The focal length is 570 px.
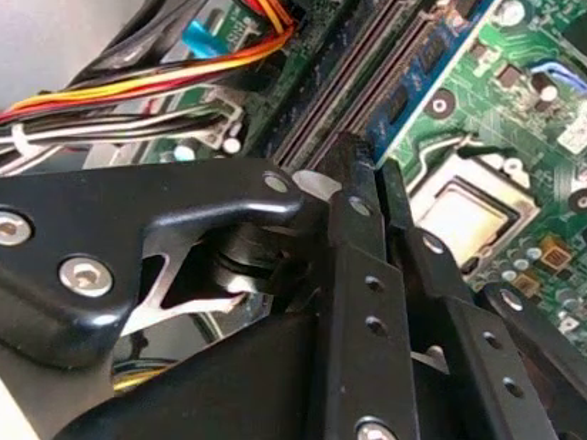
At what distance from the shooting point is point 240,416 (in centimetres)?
7.0

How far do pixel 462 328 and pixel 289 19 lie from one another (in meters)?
0.106

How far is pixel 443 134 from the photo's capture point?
0.211 meters

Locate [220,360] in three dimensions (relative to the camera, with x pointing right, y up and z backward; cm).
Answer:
(-1.0, -1.9, -7.6)

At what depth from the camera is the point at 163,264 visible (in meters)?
0.100

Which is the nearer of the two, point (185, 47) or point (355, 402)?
point (355, 402)

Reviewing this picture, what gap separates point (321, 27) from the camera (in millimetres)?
189

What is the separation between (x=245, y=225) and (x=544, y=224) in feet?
0.536

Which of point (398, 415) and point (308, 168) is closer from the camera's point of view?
point (398, 415)

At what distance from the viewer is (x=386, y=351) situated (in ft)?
0.269

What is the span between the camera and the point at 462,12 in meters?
0.156

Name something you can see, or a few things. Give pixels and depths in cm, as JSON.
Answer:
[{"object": "blue-green ram", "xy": [452, 42], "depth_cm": 15.6}]

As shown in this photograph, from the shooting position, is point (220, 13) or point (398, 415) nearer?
point (398, 415)

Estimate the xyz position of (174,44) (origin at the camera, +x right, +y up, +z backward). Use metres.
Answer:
(-0.032, 0.048, -0.154)

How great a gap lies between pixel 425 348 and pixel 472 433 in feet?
0.079

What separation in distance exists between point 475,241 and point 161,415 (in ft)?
0.619

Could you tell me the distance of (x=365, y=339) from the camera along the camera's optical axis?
0.269 feet

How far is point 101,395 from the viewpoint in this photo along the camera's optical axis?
73 millimetres
